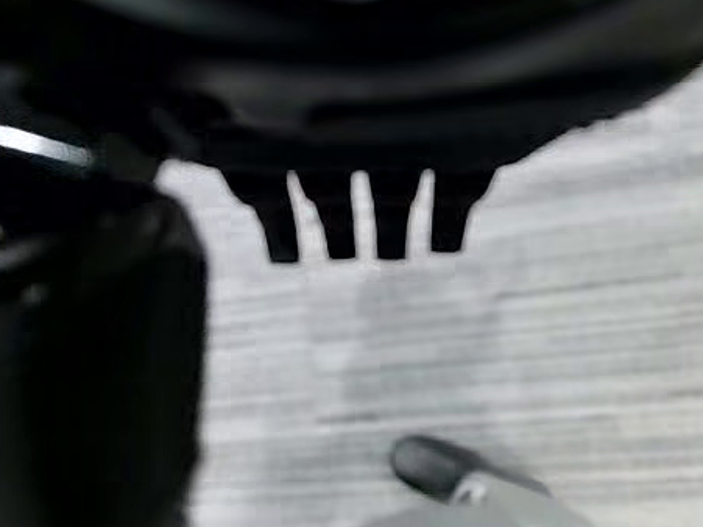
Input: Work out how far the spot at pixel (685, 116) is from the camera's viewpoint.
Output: 598 mm
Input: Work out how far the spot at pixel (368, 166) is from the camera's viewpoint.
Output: 83 mm
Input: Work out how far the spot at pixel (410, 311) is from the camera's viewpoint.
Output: 630 mm
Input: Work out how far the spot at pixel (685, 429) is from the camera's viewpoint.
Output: 527 mm
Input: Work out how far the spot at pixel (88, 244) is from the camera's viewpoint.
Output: 92 mm
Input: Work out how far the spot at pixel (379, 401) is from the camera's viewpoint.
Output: 616 mm
